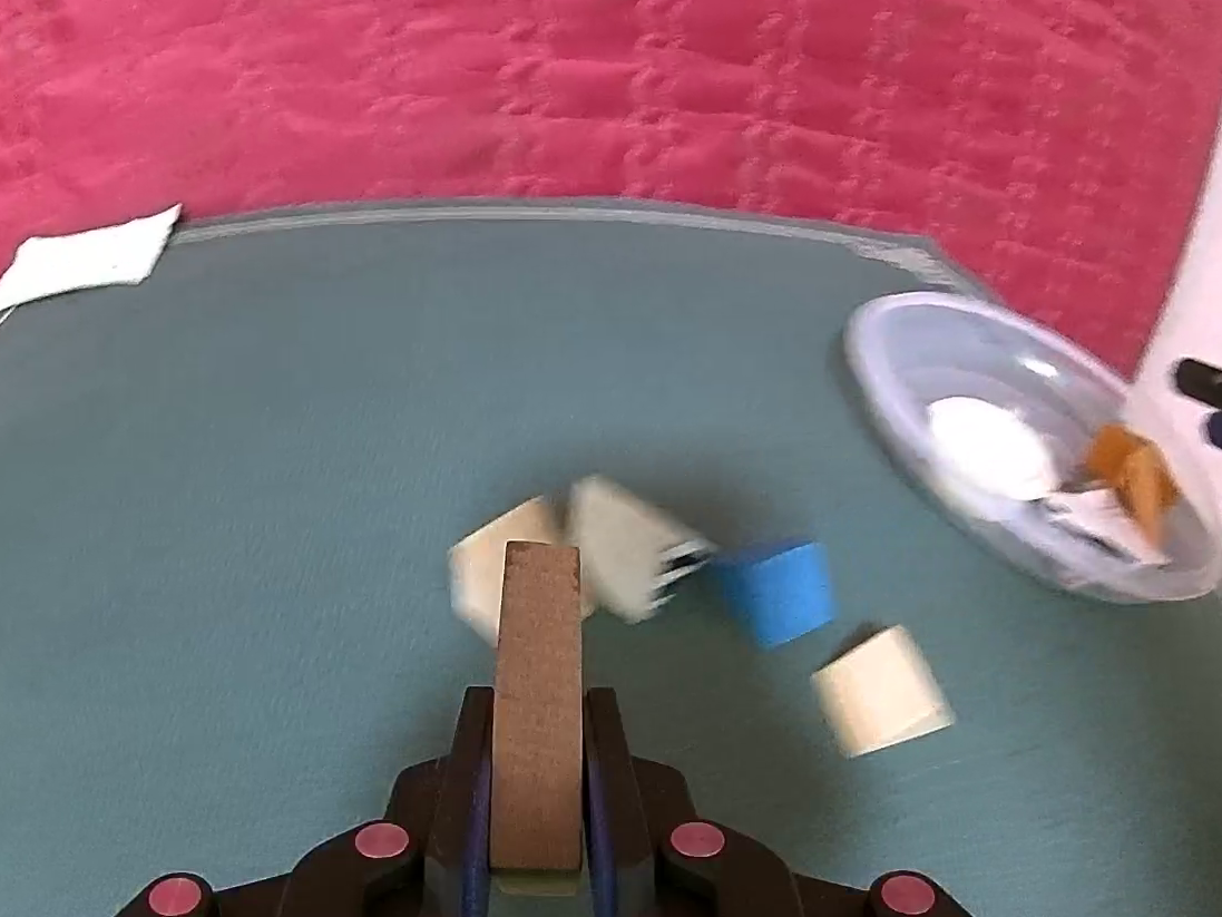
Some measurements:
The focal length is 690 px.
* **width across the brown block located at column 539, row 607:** 1.3 cm
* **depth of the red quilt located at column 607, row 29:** 40.4 cm
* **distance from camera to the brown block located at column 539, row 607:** 11.4 cm
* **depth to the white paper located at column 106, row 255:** 38.3 cm
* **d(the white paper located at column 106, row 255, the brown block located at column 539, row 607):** 45.8 cm
